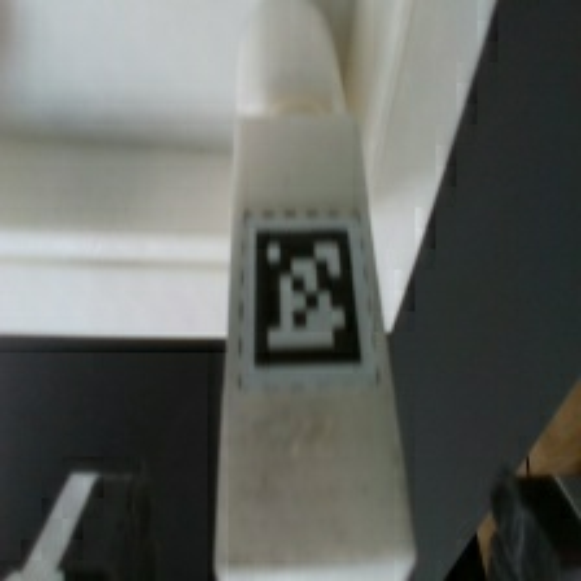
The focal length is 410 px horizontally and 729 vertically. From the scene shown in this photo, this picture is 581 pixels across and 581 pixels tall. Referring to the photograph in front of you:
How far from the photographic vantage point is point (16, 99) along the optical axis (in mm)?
132

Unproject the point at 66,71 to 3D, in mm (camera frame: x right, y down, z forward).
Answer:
(-72, -38, 130)

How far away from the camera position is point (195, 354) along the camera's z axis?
201mm

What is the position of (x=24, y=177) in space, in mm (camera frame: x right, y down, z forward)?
(-86, -19, 130)

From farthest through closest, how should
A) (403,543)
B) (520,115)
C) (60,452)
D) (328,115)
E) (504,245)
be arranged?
1. (60,452)
2. (504,245)
3. (520,115)
4. (328,115)
5. (403,543)

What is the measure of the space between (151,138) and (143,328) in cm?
3.7

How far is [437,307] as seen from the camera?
0.20m

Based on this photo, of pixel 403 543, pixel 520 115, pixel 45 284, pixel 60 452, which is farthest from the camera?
pixel 60 452

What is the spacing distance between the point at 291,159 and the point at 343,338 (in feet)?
0.10

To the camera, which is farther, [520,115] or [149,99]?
[520,115]

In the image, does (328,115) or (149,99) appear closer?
(328,115)

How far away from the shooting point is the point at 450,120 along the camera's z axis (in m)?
0.12

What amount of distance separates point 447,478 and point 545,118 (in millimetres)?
172

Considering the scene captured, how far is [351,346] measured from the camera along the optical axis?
80mm

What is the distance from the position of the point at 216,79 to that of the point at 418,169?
0.221ft

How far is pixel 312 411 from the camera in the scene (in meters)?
0.07

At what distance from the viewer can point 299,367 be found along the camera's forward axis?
3.07 inches

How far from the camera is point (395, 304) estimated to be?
15.6 centimetres

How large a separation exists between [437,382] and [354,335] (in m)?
0.17

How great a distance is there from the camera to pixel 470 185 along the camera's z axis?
0.17 meters

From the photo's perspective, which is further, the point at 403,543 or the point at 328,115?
the point at 328,115

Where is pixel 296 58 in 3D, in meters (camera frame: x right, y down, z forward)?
(0.001, -0.037, 0.117)

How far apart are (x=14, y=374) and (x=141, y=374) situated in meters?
0.06
